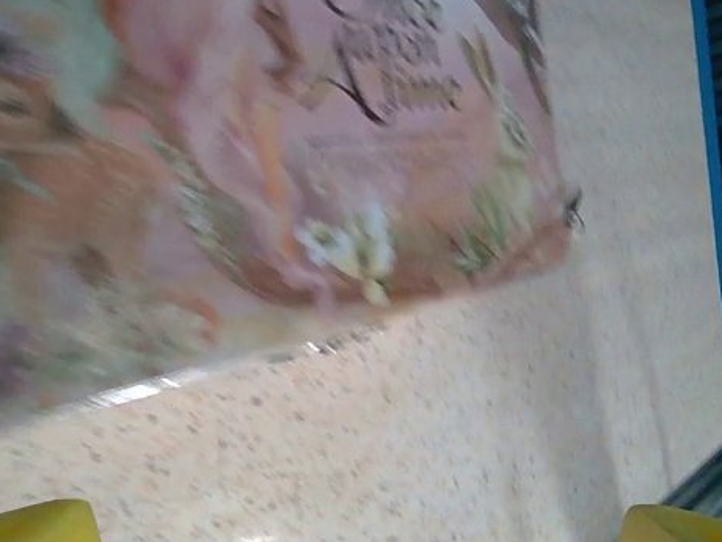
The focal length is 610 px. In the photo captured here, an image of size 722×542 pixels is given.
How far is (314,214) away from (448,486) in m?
0.21

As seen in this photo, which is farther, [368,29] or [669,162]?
[669,162]

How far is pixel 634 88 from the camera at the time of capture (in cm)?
51.6

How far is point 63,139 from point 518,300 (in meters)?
0.31

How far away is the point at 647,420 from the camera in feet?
1.63

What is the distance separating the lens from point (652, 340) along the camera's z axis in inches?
20.04

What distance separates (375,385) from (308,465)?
0.05m

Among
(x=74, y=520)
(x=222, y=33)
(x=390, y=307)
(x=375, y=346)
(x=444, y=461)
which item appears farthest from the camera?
(x=444, y=461)

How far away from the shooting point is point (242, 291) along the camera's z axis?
0.16 metres

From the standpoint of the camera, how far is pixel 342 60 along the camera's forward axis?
0.19 metres

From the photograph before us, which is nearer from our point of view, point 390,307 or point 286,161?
point 286,161

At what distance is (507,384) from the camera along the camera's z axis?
0.38m

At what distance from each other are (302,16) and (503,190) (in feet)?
0.34

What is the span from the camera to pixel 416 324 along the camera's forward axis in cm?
32.7

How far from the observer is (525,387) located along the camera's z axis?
1.270 ft

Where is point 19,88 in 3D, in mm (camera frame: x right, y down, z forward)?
(-72, -38, 129)

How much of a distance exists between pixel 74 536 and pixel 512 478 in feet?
1.09

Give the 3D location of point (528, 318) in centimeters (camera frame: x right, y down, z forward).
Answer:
(10.8, 3.1, 39.5)

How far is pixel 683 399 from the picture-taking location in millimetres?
544

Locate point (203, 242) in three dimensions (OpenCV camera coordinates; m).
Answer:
(-0.040, -0.007, 0.155)

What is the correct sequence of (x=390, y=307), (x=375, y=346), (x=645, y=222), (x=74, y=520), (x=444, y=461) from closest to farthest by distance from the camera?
(x=74, y=520) < (x=390, y=307) < (x=375, y=346) < (x=444, y=461) < (x=645, y=222)

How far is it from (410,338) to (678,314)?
341mm

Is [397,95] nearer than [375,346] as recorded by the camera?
Yes
